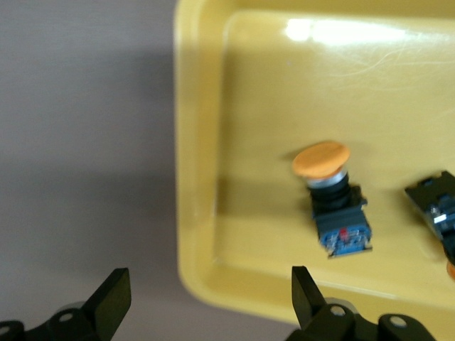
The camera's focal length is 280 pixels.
In the gripper's forward direction, the gap from the tips to the yellow button seen at column 330, row 191 measures twenty-five millimetres.
Relative to my fingers, the yellow button seen at column 330, row 191 is on my right.
